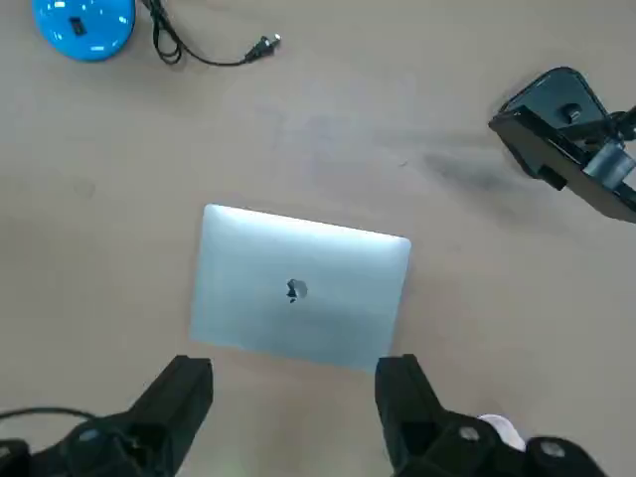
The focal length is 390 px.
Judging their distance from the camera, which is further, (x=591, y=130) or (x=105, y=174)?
(x=105, y=174)

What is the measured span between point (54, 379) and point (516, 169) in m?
0.780

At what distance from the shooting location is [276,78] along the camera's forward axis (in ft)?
1.758

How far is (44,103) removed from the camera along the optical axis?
1.814ft

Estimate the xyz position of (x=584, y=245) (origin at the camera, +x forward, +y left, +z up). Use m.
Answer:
(0.554, -0.384, -0.005)

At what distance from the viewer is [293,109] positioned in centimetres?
54.1

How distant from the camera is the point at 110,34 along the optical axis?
52.7 cm

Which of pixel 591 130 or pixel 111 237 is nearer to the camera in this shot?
pixel 591 130

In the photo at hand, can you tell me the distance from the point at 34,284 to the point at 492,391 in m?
0.730

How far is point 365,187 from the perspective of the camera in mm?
553

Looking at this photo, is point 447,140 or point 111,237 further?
point 111,237

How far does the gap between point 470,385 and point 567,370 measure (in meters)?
0.149

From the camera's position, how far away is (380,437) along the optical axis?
607 mm

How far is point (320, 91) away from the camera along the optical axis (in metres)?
0.537

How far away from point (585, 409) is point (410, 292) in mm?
333

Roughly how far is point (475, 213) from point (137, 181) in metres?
0.496

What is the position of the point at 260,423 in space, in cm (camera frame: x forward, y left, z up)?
(61.0, 9.6, -28.9)

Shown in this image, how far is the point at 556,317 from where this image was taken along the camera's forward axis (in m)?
0.571

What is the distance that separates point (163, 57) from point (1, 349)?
0.524 meters

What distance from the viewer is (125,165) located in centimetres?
56.1

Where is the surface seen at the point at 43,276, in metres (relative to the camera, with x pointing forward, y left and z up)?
(0.589, 0.430, -0.053)
